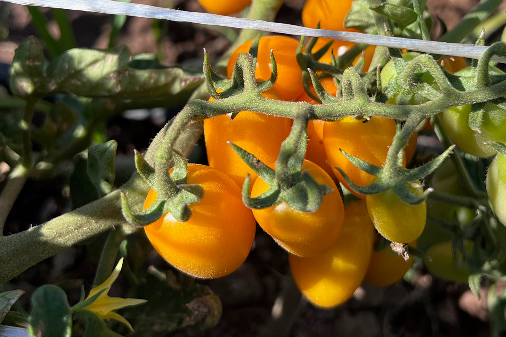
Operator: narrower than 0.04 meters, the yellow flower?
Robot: yes
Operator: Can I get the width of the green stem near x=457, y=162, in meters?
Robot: 0.003
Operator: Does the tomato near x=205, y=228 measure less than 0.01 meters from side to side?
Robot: no
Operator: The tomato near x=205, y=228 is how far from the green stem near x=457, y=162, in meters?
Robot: 0.085
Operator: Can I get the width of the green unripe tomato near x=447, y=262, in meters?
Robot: 0.017
